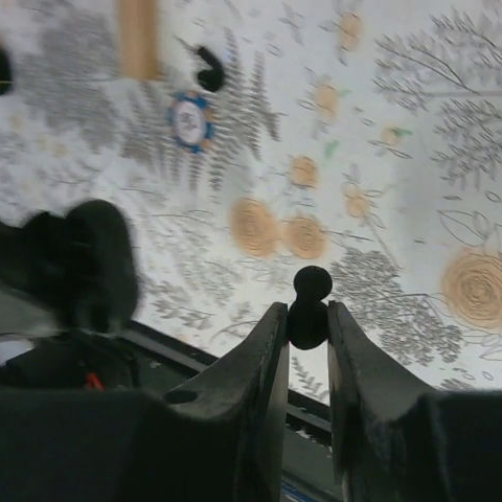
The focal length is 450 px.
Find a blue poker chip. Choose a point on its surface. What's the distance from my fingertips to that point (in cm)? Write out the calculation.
Where the fingertips would meet: pixel (308, 311), depth ≈ 14.9 cm
Blue poker chip: pixel (190, 117), depth ≈ 29.5 cm
Forward = object depth - fingertip depth = 29.5 - 14.9 = 14.6 cm
Right of the fingertips ≈ -7.8 cm
Down from the fingertips ≈ -10.9 cm
Straight-line distance = √(forward² + right² + down²) = √(14.6² + (-7.8)² + (-10.9)²) = 19.8 cm
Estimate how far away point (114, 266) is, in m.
0.197
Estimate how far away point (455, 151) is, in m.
0.210
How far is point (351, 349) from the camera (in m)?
0.101
